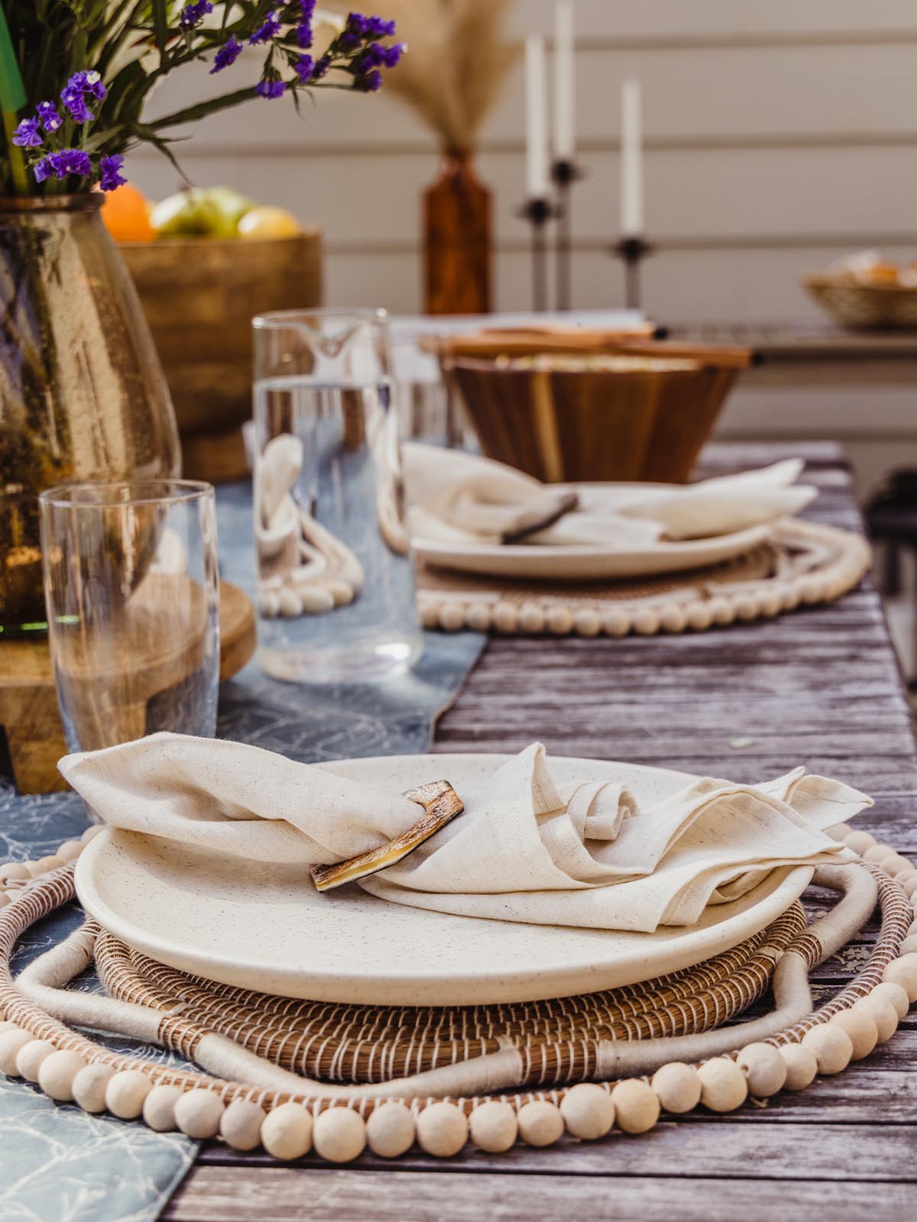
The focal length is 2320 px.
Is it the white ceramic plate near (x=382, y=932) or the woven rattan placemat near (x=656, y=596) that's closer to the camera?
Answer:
the white ceramic plate
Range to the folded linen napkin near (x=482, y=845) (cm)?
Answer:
97 cm
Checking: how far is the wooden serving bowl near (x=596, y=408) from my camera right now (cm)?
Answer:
173 cm
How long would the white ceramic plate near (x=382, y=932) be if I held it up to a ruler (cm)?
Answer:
29 cm
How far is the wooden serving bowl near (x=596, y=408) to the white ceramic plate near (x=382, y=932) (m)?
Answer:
0.83 m
